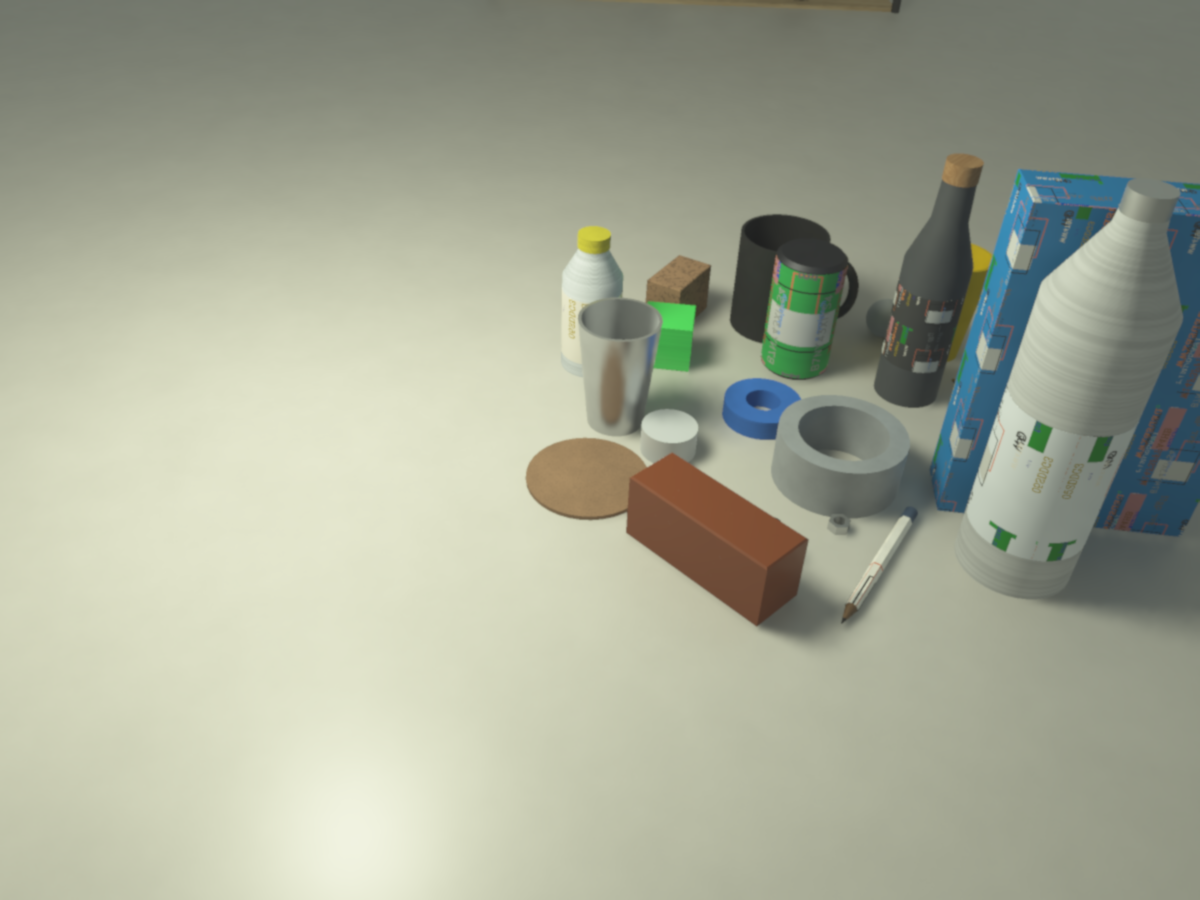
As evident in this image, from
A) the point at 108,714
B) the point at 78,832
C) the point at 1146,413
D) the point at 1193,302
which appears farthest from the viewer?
the point at 1146,413

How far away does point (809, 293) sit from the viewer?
0.951 metres

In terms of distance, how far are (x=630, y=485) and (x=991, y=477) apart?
0.265 m

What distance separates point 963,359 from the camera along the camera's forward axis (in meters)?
0.836

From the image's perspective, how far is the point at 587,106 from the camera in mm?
1577

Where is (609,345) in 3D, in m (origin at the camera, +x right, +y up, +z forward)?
(0.008, 0.086, 0.863)

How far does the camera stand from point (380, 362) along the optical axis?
39.88 inches

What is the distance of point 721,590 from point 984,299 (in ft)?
0.978

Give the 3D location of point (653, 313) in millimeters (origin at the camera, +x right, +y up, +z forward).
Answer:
(46, 118, 902)

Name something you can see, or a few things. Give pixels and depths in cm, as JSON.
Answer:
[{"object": "block", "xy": [675, 336], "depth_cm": 99.6}, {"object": "cup", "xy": [617, 362], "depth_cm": 87.4}]

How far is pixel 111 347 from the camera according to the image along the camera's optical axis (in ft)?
3.337

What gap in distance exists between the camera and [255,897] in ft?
1.922

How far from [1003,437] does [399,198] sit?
834 mm

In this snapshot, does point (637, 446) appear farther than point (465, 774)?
Yes

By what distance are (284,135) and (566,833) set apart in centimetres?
113.8

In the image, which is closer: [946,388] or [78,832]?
[78,832]

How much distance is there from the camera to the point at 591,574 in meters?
0.796

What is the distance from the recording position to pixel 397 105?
1.553 metres
